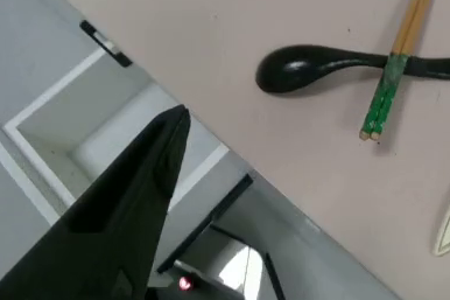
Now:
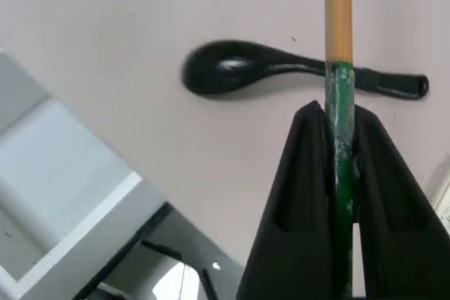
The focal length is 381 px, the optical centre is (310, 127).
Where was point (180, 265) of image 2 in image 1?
[245, 248]
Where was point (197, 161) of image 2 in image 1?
[271, 133]
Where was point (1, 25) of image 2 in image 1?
[119, 29]
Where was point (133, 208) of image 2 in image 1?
[208, 190]
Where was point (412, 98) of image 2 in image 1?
out of view
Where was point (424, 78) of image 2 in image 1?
out of view
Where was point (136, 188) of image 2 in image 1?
[211, 172]
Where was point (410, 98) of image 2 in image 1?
out of view
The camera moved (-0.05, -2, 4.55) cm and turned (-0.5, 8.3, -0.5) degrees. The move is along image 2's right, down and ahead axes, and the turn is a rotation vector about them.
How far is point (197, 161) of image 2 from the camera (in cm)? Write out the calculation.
Match in image 1: (271, 133)
Lens distortion: small
Corrected for the turn = (271, 133) rotated by (0.5, -8.3, 0.5) degrees = (214, 129)
Parallax in y = 129 - 161 = -32 px
Pixels from centre = 129 - 127 = 2 px
Depth = (focal length * move down - pixels from centre * move ahead) / parallax = (381 * (-2) - 2 * 4.55) / (-32) = (-762 - 9.1) / (-32) = -771.1 / (-32) = 24.1 cm
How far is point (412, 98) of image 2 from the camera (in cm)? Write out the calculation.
Match in image 1: out of view, so can't triangulate
Estimated depth ~ 25.7 cm
